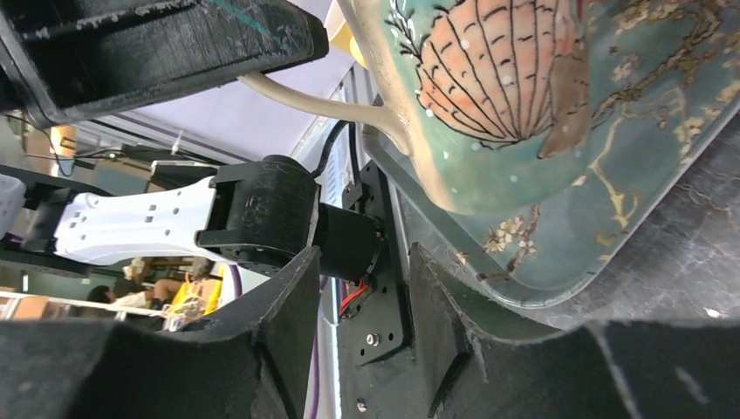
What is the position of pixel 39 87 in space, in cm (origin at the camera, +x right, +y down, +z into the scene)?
(-9.4, -3.5, 10.7)

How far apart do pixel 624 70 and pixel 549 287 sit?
125 millimetres

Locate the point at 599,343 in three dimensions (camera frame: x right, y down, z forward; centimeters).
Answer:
(2.0, 1.2, 3.3)

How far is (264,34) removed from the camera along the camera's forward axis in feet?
0.374

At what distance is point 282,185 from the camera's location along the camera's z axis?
278mm

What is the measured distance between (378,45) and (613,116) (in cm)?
14.8

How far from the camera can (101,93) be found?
0.388 ft

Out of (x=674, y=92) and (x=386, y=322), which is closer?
(x=674, y=92)

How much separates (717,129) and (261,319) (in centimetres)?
18.6

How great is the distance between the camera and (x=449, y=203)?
0.163 meters

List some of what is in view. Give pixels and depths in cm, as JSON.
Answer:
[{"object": "tray", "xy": [628, 201], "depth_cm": 18.4}]

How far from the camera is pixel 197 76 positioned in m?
0.118

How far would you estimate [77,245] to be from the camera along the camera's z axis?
0.341 metres

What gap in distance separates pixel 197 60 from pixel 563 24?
11.3cm

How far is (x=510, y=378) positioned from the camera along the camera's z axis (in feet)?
0.160

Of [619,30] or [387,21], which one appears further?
[619,30]

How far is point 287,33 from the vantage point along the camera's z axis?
114 mm

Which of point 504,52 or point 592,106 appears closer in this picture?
point 504,52
